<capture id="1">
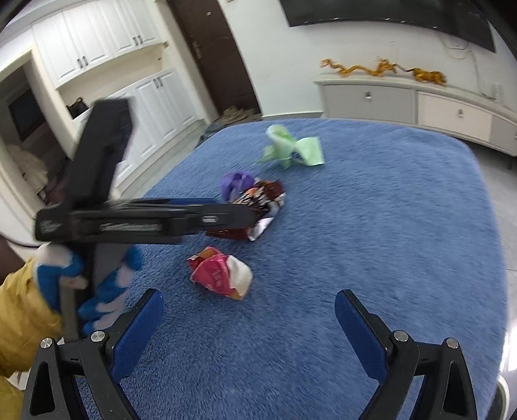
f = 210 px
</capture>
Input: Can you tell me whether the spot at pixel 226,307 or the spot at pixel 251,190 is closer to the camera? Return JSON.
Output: {"answer": "spot at pixel 226,307"}
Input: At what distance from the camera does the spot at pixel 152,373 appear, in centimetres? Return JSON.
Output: {"answer_cm": 13.0}
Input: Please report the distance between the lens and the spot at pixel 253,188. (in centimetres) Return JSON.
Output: {"answer_cm": 23.0}
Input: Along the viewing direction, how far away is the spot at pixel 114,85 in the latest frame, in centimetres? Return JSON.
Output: {"answer_cm": 158.5}
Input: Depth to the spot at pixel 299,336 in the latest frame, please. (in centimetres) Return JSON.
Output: {"answer_cm": 13.3}
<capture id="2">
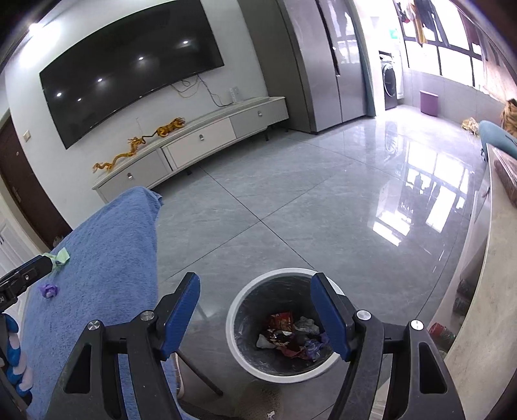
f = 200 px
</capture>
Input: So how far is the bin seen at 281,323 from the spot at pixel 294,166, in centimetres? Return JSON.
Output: {"answer_cm": 109.0}
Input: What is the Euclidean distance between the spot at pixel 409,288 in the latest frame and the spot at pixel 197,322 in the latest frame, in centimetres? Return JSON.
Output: {"answer_cm": 79.9}
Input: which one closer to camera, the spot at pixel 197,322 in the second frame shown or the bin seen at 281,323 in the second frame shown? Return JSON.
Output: {"answer": "bin seen at 281,323 in the second frame shown"}
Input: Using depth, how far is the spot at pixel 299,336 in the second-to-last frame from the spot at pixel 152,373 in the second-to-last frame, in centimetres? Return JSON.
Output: {"answer_cm": 13.6}
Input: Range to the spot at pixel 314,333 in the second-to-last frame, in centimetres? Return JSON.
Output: {"answer_cm": 13.1}
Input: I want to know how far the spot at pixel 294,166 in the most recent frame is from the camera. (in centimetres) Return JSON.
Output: {"answer_cm": 131.3}
